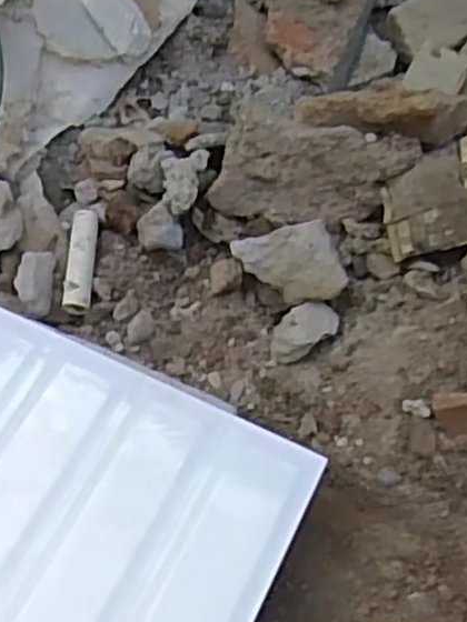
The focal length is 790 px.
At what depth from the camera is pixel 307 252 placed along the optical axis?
643mm

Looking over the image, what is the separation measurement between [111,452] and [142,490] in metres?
0.036

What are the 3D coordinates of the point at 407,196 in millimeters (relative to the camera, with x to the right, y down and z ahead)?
(142, -94, 645)

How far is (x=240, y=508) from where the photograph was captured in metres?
0.544

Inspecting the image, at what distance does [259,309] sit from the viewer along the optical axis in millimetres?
679

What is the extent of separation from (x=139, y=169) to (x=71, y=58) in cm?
11.9

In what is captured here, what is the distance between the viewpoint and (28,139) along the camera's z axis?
68.7cm

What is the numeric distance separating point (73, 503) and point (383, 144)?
36.3 centimetres

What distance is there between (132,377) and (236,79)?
33.7cm

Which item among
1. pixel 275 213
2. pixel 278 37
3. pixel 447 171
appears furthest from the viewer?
pixel 278 37

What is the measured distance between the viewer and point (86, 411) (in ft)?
1.912

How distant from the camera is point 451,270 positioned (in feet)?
2.089

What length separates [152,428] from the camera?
575 mm

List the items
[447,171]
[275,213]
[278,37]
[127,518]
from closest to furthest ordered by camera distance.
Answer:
[127,518] → [447,171] → [275,213] → [278,37]

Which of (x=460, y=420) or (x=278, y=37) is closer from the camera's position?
(x=460, y=420)

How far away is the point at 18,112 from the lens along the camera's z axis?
0.688 meters

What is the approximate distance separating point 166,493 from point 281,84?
0.422m

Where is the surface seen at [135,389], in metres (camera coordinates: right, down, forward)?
(-0.074, 0.058, 0.590)

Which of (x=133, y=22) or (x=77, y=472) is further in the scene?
(x=133, y=22)

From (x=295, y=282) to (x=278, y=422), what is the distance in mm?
116

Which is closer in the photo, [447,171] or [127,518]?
[127,518]

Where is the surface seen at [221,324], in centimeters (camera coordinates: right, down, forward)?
(-1.0, 1.2, 67.7)

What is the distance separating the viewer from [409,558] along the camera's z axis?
1.983 ft
